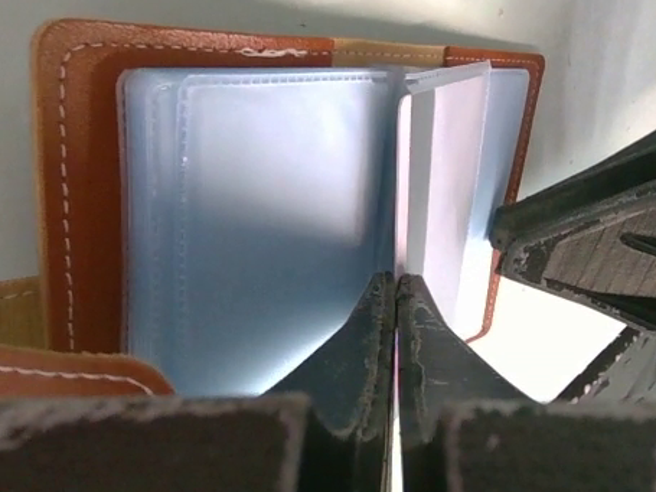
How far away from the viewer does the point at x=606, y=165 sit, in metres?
0.189

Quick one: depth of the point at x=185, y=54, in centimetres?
11.0

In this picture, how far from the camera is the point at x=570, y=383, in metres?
0.315

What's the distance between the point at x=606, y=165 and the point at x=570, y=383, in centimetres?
16.4

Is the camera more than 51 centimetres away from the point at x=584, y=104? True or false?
false

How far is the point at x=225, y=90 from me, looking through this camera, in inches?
4.2

